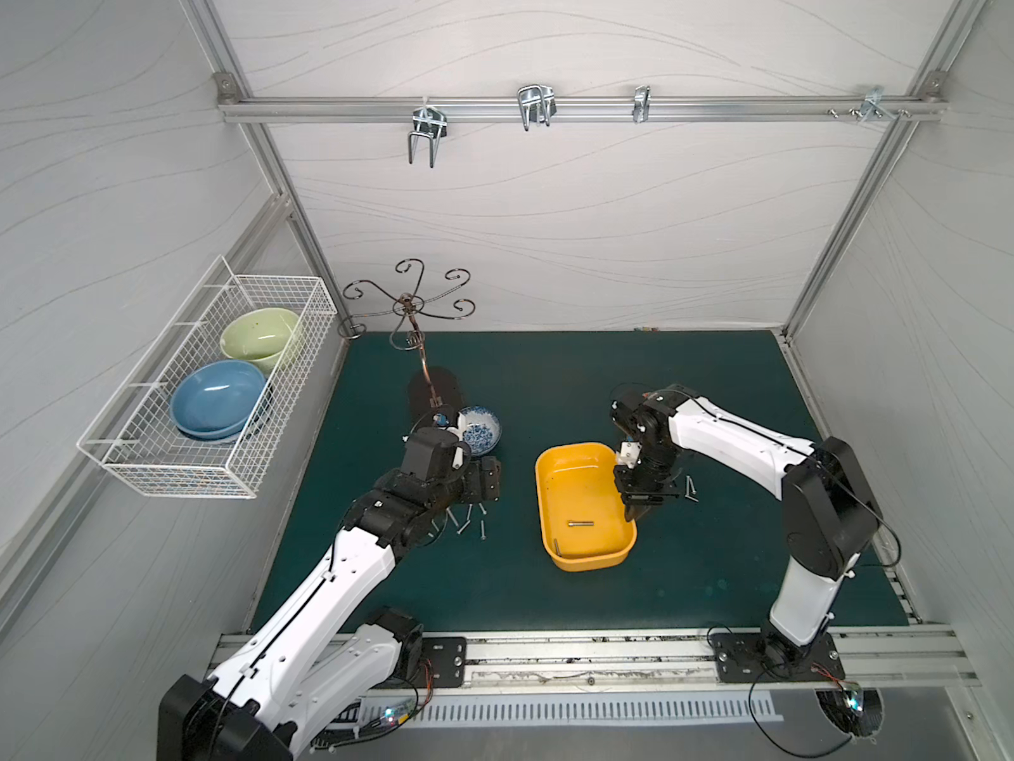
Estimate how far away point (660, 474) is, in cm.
73.7
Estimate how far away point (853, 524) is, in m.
0.501
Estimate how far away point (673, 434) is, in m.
0.651
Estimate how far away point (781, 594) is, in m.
0.625
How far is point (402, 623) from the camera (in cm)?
66.8
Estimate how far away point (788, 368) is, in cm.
117.2
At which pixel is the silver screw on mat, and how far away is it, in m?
(468, 518), 0.909 m
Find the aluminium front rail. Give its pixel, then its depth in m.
(562, 659), 0.767 m
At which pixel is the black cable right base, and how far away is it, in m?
(714, 626), 0.763 m
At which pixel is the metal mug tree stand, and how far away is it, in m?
(410, 332), 0.928 m
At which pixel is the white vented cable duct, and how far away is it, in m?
(679, 708), 0.717 m
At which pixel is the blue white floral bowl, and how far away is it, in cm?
(482, 429), 102.8 cm
